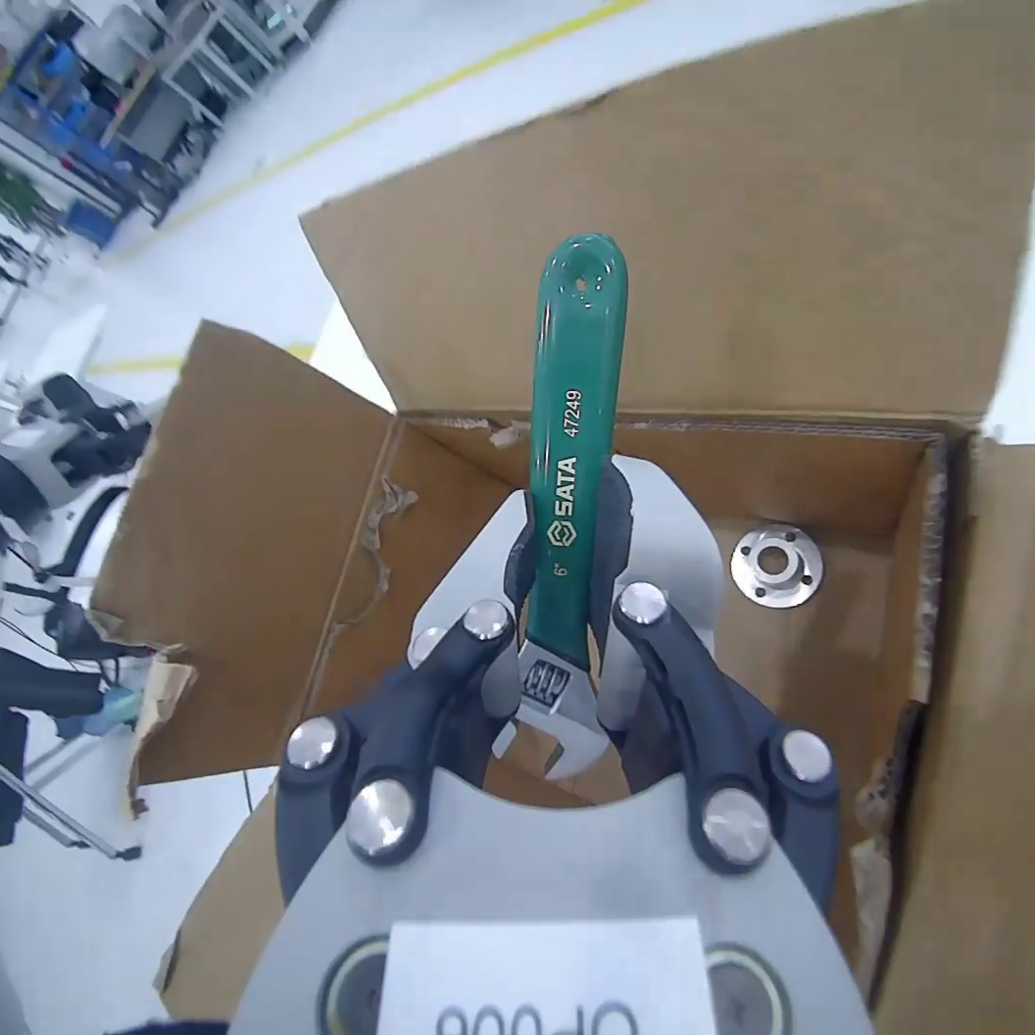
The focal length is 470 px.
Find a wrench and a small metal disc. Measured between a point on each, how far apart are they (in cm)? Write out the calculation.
Wrench: at (579, 392), depth: about 12.3 cm
Small metal disc: at (776, 566), depth: about 31.5 cm
Offset across the image: about 15.5 cm
Depth offset = 31.5 - 12.3 = 19.2 cm
Total distance = sqrt(offset across the image^2 + depth offset^2) = sqrt(15.5^2 + 19.2^2) = 24.7 cm
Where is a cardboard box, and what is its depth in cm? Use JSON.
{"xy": [744, 245], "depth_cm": 15.9}
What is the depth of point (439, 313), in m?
0.237
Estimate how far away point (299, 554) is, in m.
0.267
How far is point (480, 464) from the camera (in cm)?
36.1
